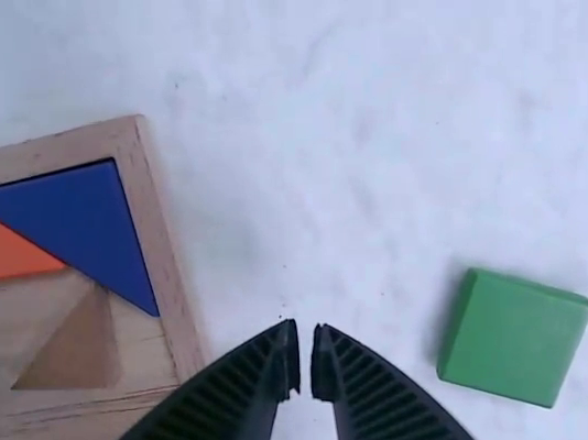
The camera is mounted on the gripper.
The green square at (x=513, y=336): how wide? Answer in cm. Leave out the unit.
4

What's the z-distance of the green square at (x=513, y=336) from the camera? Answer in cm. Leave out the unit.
15

